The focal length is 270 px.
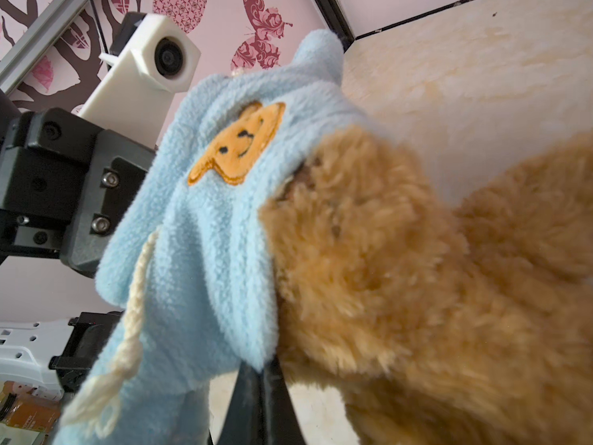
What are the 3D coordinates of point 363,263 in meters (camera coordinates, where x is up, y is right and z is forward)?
(-0.008, 0.014, 0.064)

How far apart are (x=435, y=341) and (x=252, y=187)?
55mm

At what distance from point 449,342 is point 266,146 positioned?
61 mm

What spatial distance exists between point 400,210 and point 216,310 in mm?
57

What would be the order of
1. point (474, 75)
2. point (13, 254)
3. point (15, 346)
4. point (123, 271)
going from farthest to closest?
point (474, 75), point (15, 346), point (13, 254), point (123, 271)

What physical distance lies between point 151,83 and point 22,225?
96 millimetres

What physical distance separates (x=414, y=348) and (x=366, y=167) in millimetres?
40

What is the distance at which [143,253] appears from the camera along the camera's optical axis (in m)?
0.078

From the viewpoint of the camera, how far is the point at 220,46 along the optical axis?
0.576 metres

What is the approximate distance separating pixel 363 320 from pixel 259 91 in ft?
0.223

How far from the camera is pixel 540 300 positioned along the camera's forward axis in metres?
0.075

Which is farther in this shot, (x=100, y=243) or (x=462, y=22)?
(x=462, y=22)

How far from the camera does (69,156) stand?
111mm

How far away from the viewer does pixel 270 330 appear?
7.3cm

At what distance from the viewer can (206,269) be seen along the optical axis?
0.254 feet

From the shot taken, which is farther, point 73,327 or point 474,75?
point 474,75

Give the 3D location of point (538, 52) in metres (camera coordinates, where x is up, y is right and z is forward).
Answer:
(0.180, 0.270, 0.338)

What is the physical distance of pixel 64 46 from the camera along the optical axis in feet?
1.407

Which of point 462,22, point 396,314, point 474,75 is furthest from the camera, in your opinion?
point 462,22

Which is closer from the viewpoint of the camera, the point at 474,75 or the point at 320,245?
the point at 320,245

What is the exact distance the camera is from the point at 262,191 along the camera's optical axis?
6.8cm

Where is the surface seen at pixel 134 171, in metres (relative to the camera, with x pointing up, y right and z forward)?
(0.024, -0.081, 0.123)

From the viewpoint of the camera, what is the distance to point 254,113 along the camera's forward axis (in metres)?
0.080
